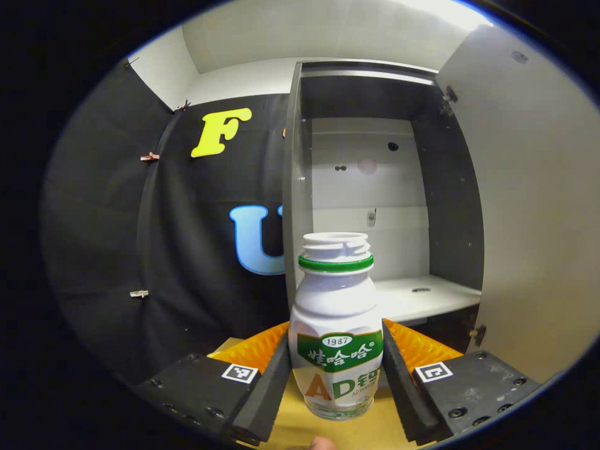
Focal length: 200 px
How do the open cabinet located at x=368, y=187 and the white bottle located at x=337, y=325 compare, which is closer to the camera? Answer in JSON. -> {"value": "white bottle"}
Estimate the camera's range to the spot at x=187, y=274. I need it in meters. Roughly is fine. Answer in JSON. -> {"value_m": 0.76}
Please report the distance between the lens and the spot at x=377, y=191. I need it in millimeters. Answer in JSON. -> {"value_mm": 574}
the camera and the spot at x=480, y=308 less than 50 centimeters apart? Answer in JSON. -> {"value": true}
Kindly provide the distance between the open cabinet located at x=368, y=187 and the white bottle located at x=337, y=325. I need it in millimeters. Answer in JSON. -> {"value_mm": 562}
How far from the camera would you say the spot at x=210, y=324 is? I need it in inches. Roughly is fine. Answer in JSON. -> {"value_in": 29}
